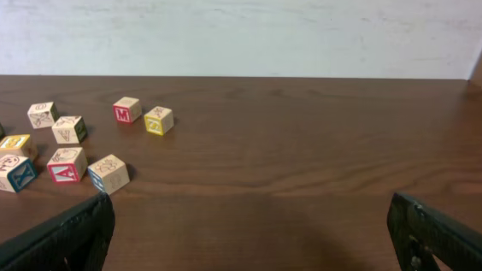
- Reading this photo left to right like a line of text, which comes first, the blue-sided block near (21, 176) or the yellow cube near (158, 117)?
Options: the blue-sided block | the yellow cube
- the blue-sided block
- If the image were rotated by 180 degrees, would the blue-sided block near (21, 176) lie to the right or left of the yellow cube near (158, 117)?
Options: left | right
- right
